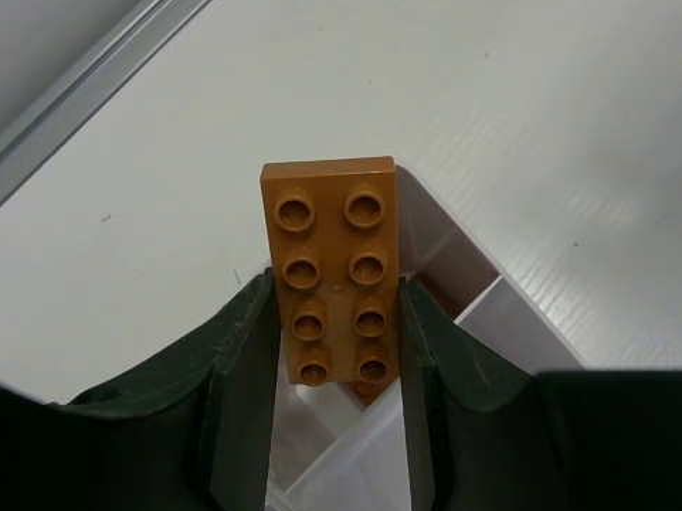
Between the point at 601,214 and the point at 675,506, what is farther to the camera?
the point at 601,214

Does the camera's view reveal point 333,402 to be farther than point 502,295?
Yes

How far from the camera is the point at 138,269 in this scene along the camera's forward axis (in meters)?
0.32

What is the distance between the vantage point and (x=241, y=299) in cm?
13.0

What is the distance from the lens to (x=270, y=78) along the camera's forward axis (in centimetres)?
33.6

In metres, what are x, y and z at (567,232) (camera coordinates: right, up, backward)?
(0.117, 0.012, -0.281)

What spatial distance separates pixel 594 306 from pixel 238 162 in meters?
0.21

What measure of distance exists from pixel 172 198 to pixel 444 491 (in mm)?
285

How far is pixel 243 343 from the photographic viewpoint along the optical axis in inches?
3.98

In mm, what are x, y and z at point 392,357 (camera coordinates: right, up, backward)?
(14, -27, -149)

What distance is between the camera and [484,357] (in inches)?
3.61

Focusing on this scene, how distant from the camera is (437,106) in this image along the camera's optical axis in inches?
12.27

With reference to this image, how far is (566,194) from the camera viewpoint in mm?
286

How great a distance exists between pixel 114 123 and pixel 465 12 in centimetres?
22.7

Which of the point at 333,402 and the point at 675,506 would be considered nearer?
the point at 675,506

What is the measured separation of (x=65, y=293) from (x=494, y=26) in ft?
0.96

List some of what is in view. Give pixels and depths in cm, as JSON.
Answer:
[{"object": "metal rail", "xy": [105, 70], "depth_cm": 36.8}, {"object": "white container tray", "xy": [502, 309], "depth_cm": 17.4}, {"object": "long orange lego", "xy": [333, 266], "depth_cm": 13.7}]

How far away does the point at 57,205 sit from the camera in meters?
0.34
